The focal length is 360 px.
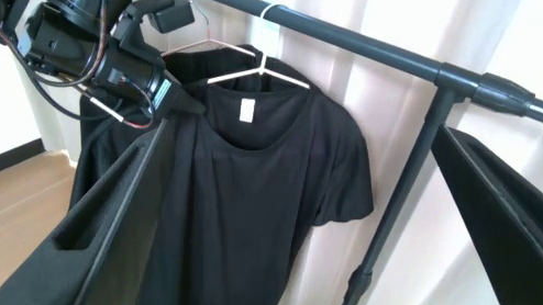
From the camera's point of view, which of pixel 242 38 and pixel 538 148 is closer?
pixel 538 148

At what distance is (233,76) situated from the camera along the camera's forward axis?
1.931 feet

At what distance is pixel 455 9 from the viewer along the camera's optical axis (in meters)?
0.482

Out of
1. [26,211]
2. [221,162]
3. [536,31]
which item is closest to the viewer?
[536,31]

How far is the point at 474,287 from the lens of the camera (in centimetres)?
71.1

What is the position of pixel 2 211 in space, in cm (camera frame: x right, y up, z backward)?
(-109.4, -24.0, -143.8)

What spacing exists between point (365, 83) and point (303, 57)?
0.418 feet

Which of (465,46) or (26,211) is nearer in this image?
(465,46)

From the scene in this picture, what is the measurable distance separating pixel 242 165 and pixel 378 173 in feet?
0.893

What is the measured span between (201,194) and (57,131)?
1211 millimetres

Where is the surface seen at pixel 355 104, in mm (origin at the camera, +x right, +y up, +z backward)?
(151, 86, -636)

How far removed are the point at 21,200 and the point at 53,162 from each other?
219 millimetres

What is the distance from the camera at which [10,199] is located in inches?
58.11

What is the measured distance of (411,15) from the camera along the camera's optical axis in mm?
518

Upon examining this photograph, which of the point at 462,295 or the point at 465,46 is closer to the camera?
the point at 465,46

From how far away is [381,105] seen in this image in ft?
1.997

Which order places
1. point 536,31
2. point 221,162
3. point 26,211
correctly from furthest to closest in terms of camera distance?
point 26,211 > point 221,162 > point 536,31

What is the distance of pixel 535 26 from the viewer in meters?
0.428

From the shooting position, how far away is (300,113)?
604mm

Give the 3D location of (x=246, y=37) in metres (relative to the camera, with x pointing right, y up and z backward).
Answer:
(-0.050, 0.229, -0.704)

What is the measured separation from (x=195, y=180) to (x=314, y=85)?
0.269 m

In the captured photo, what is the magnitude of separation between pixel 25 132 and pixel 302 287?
4.343ft

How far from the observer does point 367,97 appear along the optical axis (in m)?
0.616
